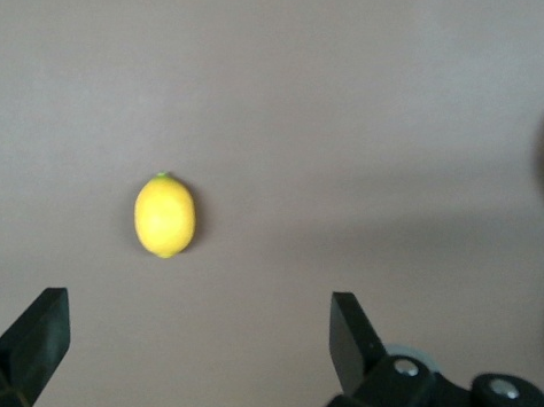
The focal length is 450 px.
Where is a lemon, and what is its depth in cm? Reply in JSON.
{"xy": [164, 216], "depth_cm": 46.8}
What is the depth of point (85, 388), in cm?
52.7
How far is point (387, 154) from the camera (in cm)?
51.3
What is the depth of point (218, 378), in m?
0.521
